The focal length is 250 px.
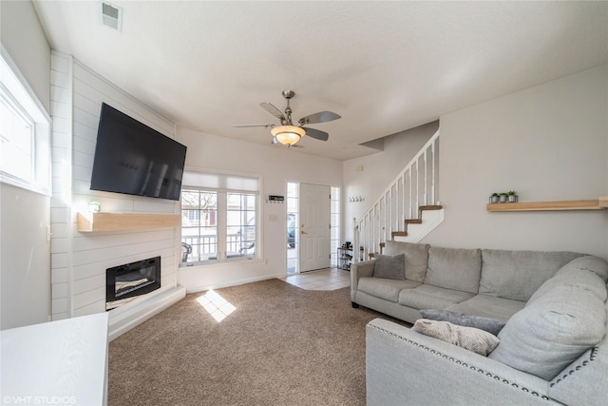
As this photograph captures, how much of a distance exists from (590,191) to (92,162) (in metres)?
5.01

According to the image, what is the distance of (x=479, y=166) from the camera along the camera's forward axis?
320 centimetres

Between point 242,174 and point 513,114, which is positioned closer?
point 513,114

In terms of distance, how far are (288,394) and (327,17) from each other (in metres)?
2.73

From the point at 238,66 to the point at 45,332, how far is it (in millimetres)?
2343

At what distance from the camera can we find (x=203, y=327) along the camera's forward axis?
2.86m

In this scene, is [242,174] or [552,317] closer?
[552,317]

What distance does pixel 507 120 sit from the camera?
2.97m

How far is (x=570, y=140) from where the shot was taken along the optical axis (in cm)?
258

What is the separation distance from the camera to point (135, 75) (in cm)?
261

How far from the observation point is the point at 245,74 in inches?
100

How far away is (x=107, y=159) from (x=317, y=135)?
7.26 ft

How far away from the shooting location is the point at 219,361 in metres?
2.20

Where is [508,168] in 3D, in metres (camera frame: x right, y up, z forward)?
(2.42, 0.40, 2.97)

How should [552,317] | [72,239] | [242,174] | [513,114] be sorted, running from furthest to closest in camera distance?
[242,174], [513,114], [72,239], [552,317]

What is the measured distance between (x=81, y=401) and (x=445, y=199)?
3.86 m

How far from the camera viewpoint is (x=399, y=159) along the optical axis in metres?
5.23

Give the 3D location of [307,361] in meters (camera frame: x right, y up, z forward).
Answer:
(0.03, -1.38, 2.19)

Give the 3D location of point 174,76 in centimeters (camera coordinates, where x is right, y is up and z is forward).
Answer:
(-134, 131, 261)

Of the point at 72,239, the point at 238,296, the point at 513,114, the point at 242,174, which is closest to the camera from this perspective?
the point at 72,239

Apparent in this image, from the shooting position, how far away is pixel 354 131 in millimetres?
4230

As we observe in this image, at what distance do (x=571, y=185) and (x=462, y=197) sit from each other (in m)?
1.00
